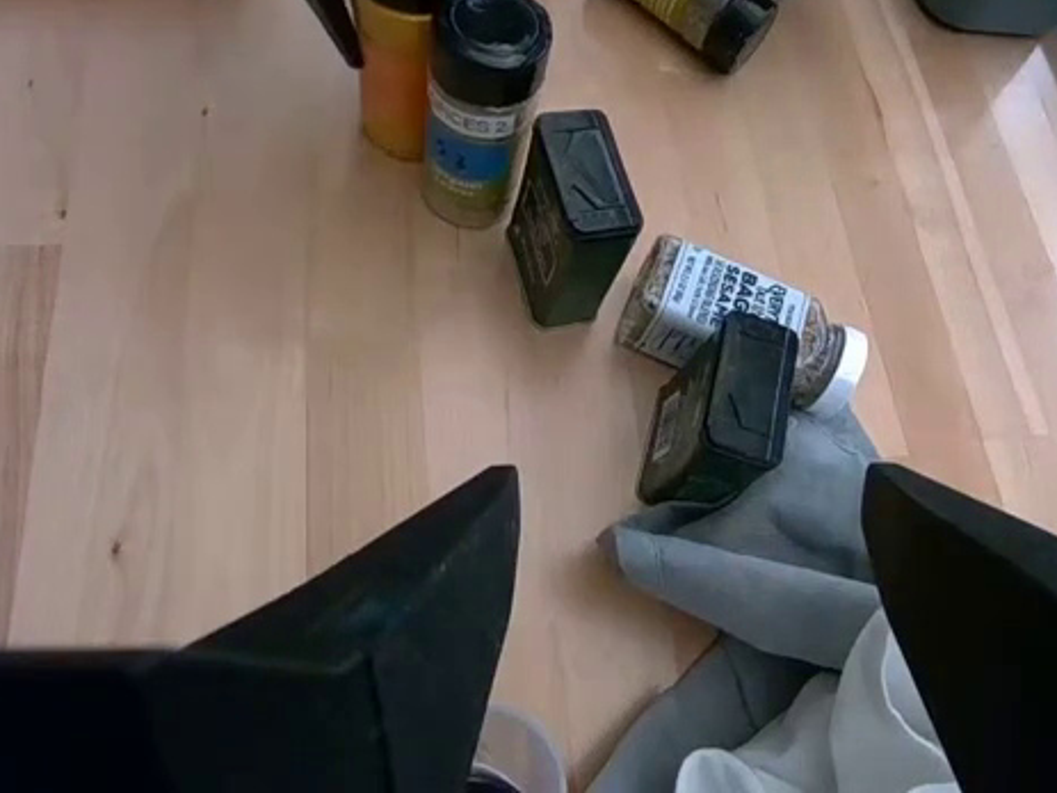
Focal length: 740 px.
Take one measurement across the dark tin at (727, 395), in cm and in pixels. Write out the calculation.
True size ≈ 7.7 cm
Opposite edges: (702, 505), (746, 313)
Apparent size = √((746 − 702)² + (505 − 313)²) = 197 px
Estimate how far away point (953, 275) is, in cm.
42.9
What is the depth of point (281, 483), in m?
0.291
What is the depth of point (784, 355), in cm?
27.7
